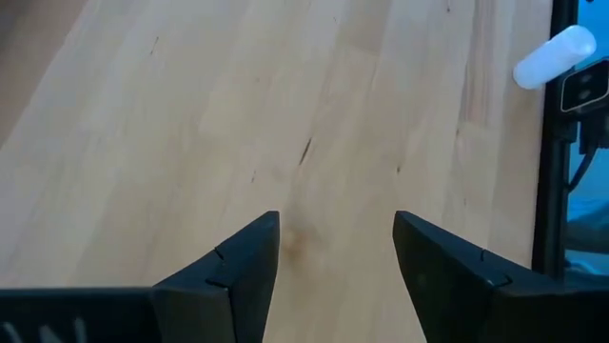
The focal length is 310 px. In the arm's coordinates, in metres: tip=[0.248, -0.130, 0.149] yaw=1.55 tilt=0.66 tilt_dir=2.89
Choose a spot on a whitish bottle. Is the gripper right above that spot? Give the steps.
Whitish bottle: pixel (558, 55)
Where the gripper would land: (287, 250)
Gap right in the image ≈ 0.241 m
Gap up in the image ≈ 0.174 m
Image right, in the arm's axes = (cos(yaw), sin(yaw)) = (cos(1.55), sin(1.55)) = (0.021, 1.000)
Image up, in the arm's axes = (-sin(yaw), cos(yaw)) = (-1.000, 0.021)
Move = gap right * image right + gap up * image up = 0.241 * (0.021, 1.000) + 0.174 * (-1.000, 0.021) = (-0.169, 0.245) m
New position = tip + move = (0.248, -0.130) + (-0.169, 0.245) = (0.079, 0.115) m
Length of the move = sqrt((-0.169)^2 + 0.245^2) = 0.298 m
Lined up (within 0.02 m)? 0.298 >= 0.02, so no
